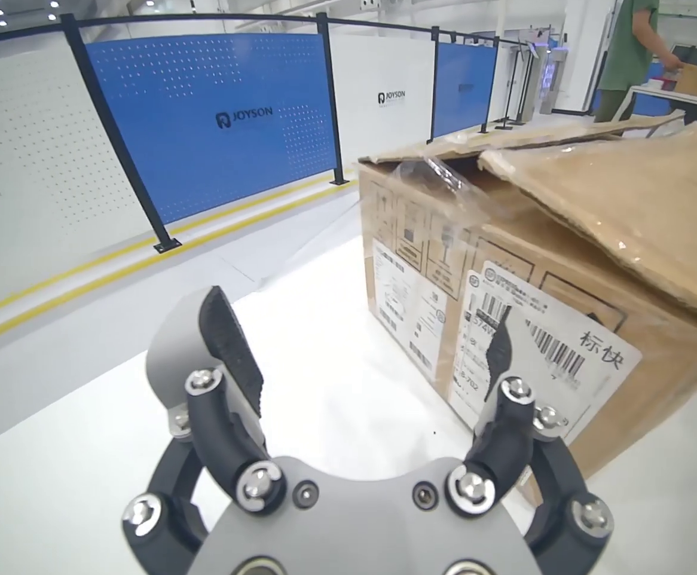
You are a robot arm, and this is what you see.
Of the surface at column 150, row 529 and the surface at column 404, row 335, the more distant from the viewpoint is the surface at column 404, row 335.
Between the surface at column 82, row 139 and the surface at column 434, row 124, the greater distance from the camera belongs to the surface at column 434, row 124.
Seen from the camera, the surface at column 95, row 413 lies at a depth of 0.26 metres.
